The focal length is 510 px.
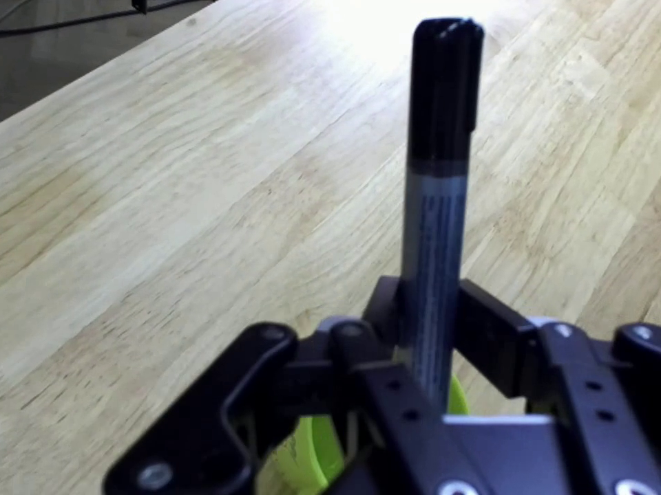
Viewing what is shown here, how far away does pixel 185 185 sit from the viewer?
0.350 m

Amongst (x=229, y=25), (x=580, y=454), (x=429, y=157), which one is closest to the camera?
(x=580, y=454)

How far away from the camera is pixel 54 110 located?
341mm

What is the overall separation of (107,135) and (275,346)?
287 mm

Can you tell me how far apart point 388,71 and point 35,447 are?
0.376m

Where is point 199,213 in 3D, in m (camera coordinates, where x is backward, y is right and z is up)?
(-0.345, -0.089, 0.023)

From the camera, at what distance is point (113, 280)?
12.35 inches

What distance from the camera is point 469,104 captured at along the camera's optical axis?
5.18 inches

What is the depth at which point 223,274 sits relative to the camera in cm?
33.5

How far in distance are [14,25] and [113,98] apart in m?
0.978

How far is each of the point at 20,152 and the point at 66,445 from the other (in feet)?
0.603

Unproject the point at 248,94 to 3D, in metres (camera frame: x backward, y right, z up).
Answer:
(-0.391, -0.063, 0.118)

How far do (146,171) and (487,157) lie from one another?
11.07 inches

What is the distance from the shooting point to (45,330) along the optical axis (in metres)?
0.293

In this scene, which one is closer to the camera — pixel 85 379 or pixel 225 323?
pixel 85 379

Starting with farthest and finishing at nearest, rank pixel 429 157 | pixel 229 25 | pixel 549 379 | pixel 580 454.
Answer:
pixel 229 25 → pixel 429 157 → pixel 549 379 → pixel 580 454

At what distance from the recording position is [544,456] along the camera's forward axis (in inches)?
3.33

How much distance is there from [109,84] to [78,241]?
0.120 meters

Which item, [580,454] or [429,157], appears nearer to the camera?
[580,454]

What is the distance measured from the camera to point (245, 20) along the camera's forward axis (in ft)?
1.360

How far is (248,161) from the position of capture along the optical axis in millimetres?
371

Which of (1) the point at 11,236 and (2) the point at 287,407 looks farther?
(1) the point at 11,236

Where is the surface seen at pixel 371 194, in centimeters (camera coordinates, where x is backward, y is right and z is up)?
(-39.2, 3.2, 4.1)
